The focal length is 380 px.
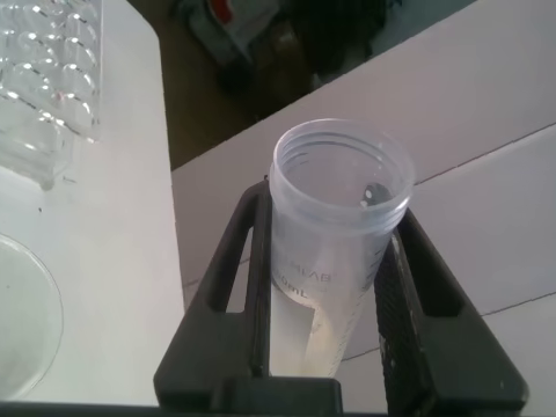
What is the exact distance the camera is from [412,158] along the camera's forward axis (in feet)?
3.62

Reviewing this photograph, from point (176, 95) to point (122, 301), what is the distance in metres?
2.47

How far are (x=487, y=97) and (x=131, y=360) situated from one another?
1.11m

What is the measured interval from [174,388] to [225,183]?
1.26 m

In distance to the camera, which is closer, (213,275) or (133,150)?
(213,275)

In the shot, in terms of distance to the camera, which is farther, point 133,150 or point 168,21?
point 168,21

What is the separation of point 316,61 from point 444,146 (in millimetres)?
2441

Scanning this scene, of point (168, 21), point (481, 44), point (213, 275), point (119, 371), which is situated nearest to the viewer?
point (213, 275)

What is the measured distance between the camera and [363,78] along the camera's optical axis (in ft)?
3.84

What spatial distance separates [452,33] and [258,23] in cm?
223.5

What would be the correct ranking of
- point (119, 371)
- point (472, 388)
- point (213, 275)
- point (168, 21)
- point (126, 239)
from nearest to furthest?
1. point (472, 388)
2. point (213, 275)
3. point (119, 371)
4. point (126, 239)
5. point (168, 21)

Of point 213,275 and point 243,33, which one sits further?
point 243,33

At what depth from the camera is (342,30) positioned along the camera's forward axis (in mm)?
3203

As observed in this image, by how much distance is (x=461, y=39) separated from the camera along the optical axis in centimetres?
108.0

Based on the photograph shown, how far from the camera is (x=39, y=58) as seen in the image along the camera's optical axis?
32.1cm

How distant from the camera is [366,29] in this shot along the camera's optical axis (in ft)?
10.62

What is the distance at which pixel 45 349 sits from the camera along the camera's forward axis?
0.863ft

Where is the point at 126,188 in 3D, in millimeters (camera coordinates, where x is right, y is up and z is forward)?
(-170, 23, 428)

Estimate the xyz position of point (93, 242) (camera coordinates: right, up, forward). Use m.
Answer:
(-0.171, -0.032, 0.352)

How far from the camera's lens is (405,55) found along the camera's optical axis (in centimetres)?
113.0

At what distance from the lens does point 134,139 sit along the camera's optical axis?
484mm

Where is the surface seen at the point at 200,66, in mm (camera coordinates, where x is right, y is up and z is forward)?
(-665, 1230, 3285)

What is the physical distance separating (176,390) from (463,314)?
0.06 m
